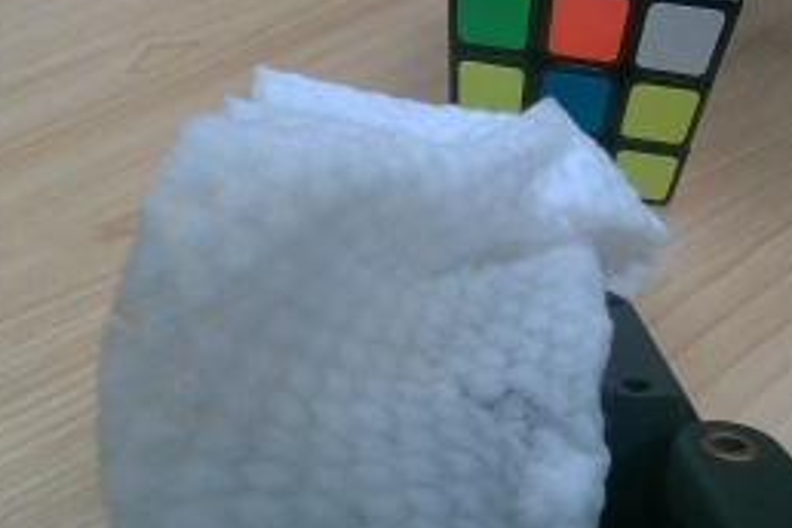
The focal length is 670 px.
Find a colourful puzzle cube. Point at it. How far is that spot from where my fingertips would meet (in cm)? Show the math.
Where the fingertips would meet: pixel (542, 358), depth ≈ 11.2 cm
Colourful puzzle cube: pixel (594, 29), depth ≈ 12.3 cm
Forward = object depth - fingertip depth = 12.3 - 11.2 = 1.1 cm
Right of the fingertips ≈ 1.1 cm
Down from the fingertips ≈ -6.0 cm
Straight-line distance = √(forward² + right² + down²) = √(1.1² + 1.1² + (-6.0)²) = 6.2 cm
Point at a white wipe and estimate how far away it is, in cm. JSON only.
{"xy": [388, 240], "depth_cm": 7.0}
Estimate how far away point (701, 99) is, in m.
0.134
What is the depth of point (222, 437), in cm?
5.7
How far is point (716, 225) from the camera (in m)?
0.165
